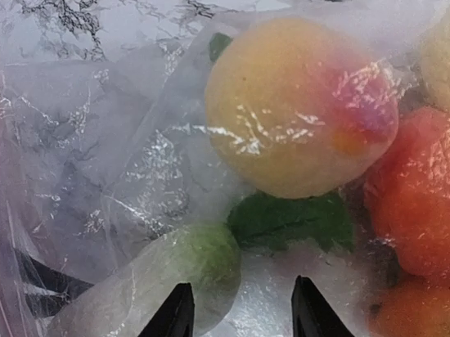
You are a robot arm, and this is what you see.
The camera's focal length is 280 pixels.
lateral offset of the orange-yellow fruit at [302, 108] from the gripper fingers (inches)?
right: 0.7 in
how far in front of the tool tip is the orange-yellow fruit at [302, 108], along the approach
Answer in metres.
0.021 m
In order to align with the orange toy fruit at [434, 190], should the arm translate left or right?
right
